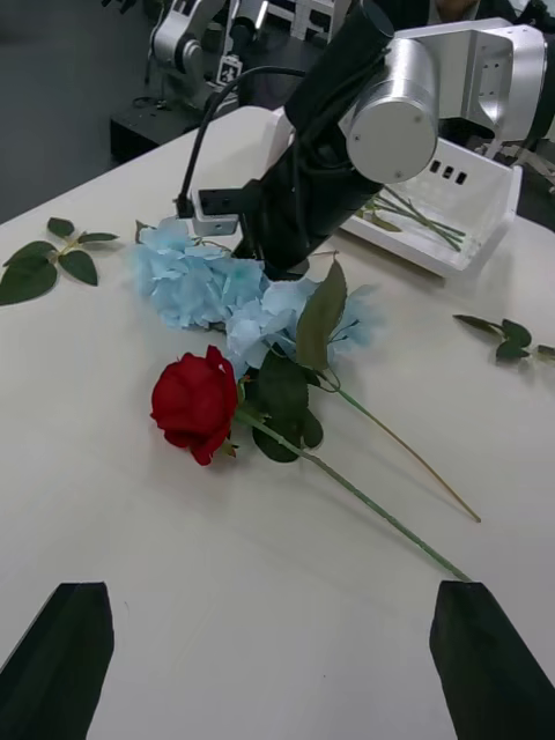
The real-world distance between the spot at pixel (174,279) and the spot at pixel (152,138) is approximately 196 cm.
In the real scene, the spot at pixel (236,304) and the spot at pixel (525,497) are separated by 34 cm, point to point.
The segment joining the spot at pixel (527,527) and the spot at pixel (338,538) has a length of 19 cm.
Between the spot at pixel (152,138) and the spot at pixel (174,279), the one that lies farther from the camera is the spot at pixel (152,138).
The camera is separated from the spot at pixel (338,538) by 36 cm.
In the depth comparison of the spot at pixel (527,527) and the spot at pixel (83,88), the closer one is the spot at pixel (527,527).
